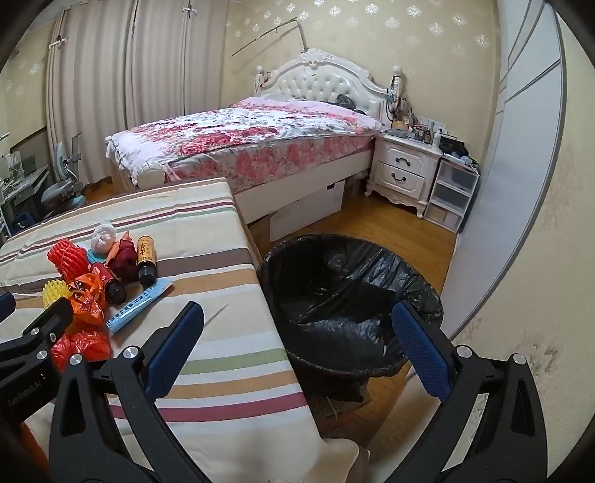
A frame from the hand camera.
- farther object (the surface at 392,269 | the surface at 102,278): the surface at 392,269
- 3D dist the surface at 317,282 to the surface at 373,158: 134.3 centimeters
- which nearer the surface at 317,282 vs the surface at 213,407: the surface at 213,407
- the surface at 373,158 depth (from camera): 147.6 centimeters
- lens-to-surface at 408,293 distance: 38.3 centimeters
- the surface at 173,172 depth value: 55.9 centimeters
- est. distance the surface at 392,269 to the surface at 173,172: 61.4 centimeters
